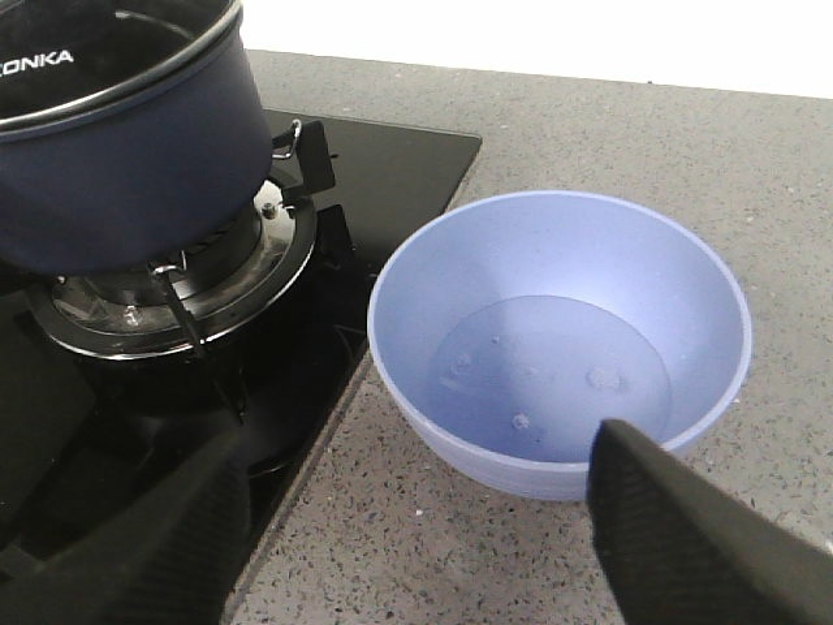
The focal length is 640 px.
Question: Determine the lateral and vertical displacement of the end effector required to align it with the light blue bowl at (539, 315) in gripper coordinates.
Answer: 6.3 cm to the right, then 5.2 cm down.

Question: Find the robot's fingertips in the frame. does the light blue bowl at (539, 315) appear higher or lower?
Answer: Higher.

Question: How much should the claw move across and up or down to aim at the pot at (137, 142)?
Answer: 11.8 cm to the left, then 3.8 cm up.

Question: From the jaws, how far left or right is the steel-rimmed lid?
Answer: 14.2 cm to the left.

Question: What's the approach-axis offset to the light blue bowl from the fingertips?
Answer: 20.3 cm.

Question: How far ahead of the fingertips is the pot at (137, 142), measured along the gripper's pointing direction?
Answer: 18.0 cm.

